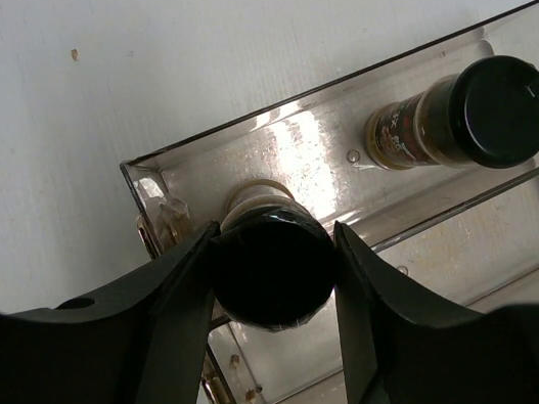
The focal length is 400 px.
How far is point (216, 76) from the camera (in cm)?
23.2
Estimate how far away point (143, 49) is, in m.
0.226
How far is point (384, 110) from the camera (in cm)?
22.7
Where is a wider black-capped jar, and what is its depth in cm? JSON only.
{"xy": [488, 115], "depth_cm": 14.1}
